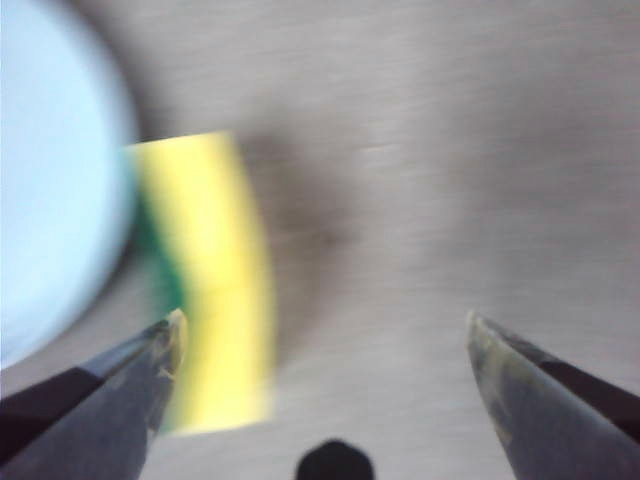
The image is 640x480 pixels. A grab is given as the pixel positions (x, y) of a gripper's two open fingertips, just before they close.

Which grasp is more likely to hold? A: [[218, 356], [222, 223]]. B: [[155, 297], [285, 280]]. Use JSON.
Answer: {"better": "B", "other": "too_narrow"}

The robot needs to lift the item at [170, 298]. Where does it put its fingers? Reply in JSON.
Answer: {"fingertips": [[146, 299], [293, 262]]}

